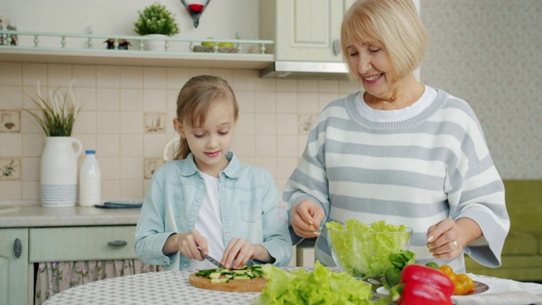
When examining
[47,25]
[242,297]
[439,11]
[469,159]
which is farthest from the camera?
[439,11]

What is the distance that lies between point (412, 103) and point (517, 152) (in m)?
3.80

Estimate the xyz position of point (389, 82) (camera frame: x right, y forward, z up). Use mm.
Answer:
(282, 1449, 167)

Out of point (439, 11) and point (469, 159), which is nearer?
point (469, 159)

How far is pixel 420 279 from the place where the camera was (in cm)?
89

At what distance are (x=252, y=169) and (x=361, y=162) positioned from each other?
0.33 meters

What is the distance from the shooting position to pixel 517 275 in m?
4.01

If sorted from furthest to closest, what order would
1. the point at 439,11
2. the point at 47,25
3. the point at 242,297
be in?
the point at 439,11 → the point at 47,25 → the point at 242,297

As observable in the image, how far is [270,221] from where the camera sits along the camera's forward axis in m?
1.58

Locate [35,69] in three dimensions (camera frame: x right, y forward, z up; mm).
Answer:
(-1082, 2787, 379)

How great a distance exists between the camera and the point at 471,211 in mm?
1286

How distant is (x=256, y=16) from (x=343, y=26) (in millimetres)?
1584

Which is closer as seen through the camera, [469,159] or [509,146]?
[469,159]

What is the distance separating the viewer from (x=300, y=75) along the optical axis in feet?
9.76

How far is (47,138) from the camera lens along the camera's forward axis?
2701 mm

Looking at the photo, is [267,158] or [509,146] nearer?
[267,158]

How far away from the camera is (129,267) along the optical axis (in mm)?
2418

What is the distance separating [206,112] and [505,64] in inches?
157

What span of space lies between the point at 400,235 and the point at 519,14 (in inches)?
174

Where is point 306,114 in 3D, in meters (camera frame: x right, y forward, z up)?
(0.18, 3.06, 0.19)

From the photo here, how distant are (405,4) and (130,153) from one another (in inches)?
70.1

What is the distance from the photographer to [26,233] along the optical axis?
2314mm

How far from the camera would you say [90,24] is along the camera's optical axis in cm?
284
